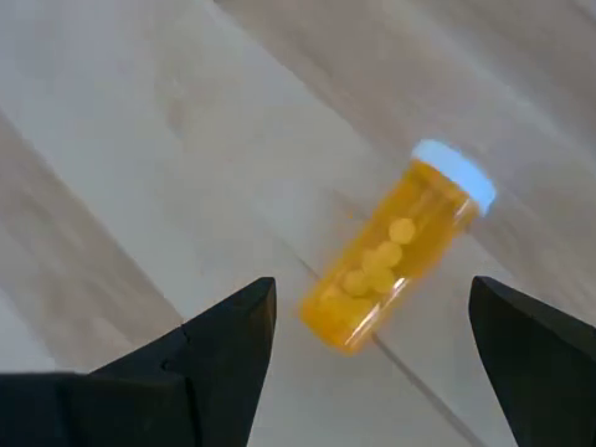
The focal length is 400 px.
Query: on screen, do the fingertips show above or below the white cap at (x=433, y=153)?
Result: below
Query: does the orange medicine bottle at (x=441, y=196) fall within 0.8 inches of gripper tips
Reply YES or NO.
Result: NO
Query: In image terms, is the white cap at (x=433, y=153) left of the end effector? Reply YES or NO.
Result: NO
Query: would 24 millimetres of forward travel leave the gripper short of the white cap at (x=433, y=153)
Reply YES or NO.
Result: NO
